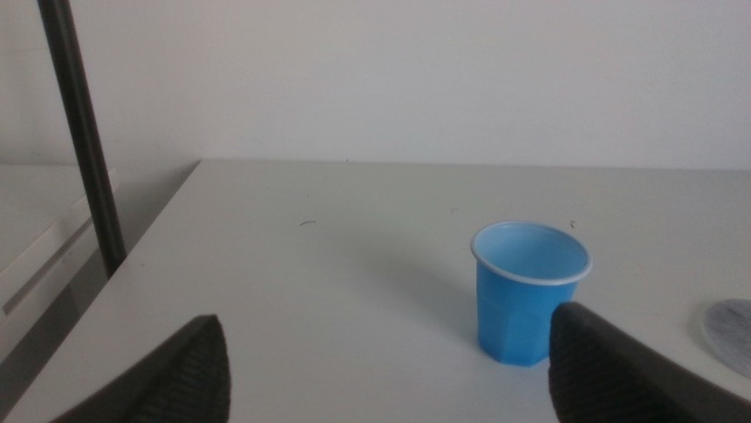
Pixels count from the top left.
<question>Which way, right or left, is the wrong direction to pan the camera to centre the cup?
A) left
B) right</question>
<answer>A)</answer>
<question>Is it false that the cup sits left of the photo's centre?
A) no
B) yes</question>
<answer>B)</answer>
